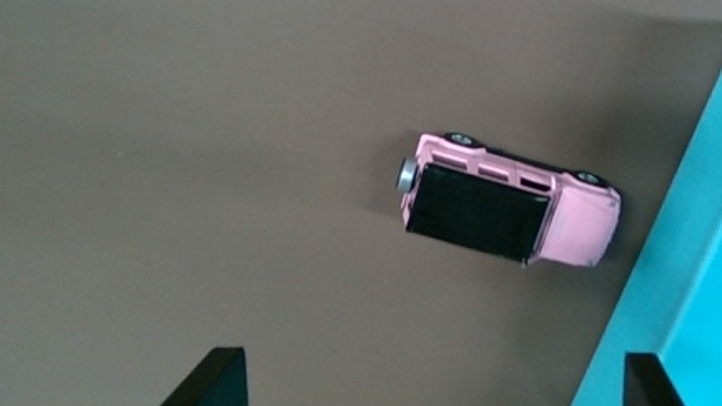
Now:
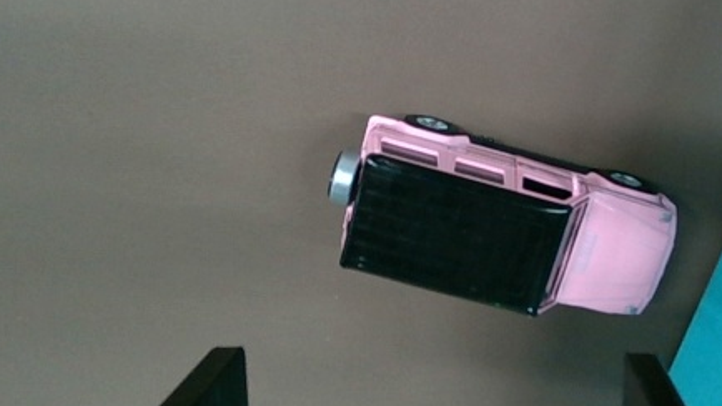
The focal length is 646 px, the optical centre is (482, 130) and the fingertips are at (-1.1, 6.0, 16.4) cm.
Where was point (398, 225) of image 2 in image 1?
[442, 206]
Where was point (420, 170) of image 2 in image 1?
[456, 173]
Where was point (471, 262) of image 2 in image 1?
[487, 230]
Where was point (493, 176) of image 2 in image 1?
[501, 176]
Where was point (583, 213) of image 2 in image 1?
[558, 201]
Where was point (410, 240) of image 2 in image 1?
[450, 216]
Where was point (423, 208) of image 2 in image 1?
[458, 196]
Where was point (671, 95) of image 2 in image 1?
[619, 122]
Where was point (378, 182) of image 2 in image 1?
[431, 180]
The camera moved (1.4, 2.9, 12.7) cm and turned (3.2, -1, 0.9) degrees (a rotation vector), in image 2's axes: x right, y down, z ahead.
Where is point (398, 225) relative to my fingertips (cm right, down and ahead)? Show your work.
Match in image 1: (442, 206)
Lens distortion: small
With the camera's turn undone = (442, 206) rotated by (-3.2, 1, -0.9) degrees = (455, 243)
Parallax in x = 455 - 398 = 57 px
Pixels from centre = 455 - 482 = -27 px
Depth = (focal length * move right - pixels from centre * move ahead) / parallax = (646 * 1.4 - (-27) * 12.7) / 57 = (904.4 - (-342.9)) / 57 = 1247.3 / 57 = 21.9 cm
Right of the camera = (x - centre x) * depth / focal length = (398 - 482) * 21.9 / 646 = -2.8 cm
Down from the camera = (y - centre y) * depth / focal length = (225 - 130) * 21.9 / 646 = 3.2 cm
From the fingertips = (right, down, depth) - fingertips = (-2.8, 3.2, 21.9) - (-1.1, 6.0, 16.4) = (-1.7, -2.8, 5.5) cm
Between the fingers? no
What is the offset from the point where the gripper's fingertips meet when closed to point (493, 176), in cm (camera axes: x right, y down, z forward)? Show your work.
Match in image 1: (501, 176)
Lens distortion: small
With the camera's turn undone = (501, 176) rotated by (-3.2, 1, -0.9) degrees = (513, 212)
Parallax in y = 212 - 176 = 36 px
Pixels from centre = 212 - 130 = 82 px
Depth = (focal length * move down - pixels from centre * move ahead) / parallax = (646 * 2.9 - 82 * 12.7) / 36 = (1873.4 - 1041.4) / 36 = 832 / 36 = 23.1 cm
Right of the camera = (x - centre x) * depth / focal length = (493 - 482) * 23.1 / 646 = 0.4 cm
Down from the camera = (y - centre y) * depth / focal length = (176 - 130) * 23.1 / 646 = 1.6 cm
From the fingertips = (right, down, depth) - fingertips = (0.4, 1.6, 23.1) - (-1.1, 6.0, 16.4) = (1.5, -4.4, 6.7) cm
Between the fingers? no
